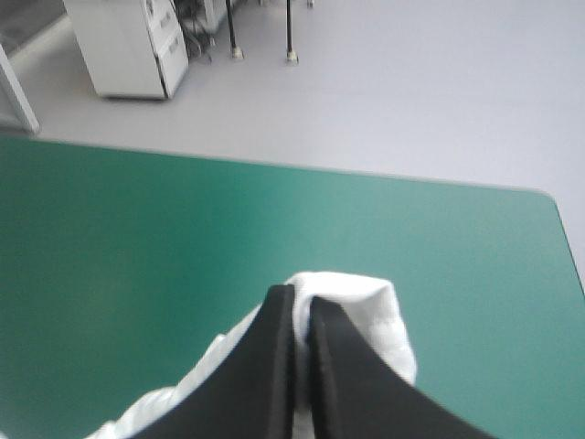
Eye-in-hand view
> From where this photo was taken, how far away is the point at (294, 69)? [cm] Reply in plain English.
The estimated depth of the point at (294, 69) from the camera is 264 centimetres.
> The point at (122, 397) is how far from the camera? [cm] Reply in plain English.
The point at (122, 397) appears at a camera distance of 53 centimetres.
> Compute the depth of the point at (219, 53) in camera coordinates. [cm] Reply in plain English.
The distance between the camera and the point at (219, 53) comes out to 283 centimetres.
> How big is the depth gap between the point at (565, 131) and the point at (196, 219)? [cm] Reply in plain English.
With the point at (196, 219) set to zero depth, the point at (565, 131) sits at 137 centimetres.
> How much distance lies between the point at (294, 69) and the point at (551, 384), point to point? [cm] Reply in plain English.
Going straight from the point at (294, 69) to the point at (551, 384) covers 233 centimetres.
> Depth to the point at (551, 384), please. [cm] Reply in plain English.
The point at (551, 384) lies at roughly 54 centimetres from the camera.
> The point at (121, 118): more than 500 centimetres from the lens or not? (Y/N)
N
